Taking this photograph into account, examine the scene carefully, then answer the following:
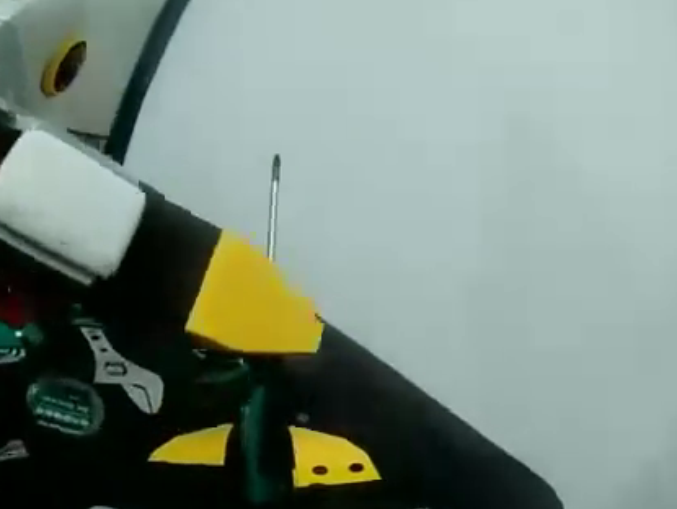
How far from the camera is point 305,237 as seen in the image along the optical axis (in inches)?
22.50

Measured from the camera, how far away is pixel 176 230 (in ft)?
0.195

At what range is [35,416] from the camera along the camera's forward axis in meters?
0.125

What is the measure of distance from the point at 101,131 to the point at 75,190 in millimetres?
958

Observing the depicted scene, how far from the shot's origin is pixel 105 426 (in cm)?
15.5

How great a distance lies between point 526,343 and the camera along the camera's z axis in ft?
1.427

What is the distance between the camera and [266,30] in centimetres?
57.9

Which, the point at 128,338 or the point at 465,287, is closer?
the point at 128,338

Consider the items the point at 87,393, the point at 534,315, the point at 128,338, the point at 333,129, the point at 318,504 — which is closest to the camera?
the point at 318,504

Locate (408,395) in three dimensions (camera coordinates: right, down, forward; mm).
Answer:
(104, 192, 446)

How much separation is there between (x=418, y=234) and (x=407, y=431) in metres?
0.272

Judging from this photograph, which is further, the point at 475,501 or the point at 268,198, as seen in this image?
the point at 268,198

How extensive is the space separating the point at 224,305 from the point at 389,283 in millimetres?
464

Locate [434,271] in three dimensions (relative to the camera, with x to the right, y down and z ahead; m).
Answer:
(0.141, 0.023, 0.490)

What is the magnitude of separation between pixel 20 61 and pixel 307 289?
32.29 inches

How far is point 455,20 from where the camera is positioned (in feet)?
1.448

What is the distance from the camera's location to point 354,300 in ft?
1.777

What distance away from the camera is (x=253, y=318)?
0.241 ft

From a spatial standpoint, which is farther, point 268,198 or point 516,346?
point 268,198

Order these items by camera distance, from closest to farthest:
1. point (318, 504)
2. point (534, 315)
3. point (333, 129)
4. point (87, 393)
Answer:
point (318, 504), point (87, 393), point (534, 315), point (333, 129)

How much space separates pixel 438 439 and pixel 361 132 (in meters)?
0.449

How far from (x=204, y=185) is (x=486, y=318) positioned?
1.881ft

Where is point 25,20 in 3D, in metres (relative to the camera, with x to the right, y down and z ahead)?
(-0.630, -0.543, 0.376)
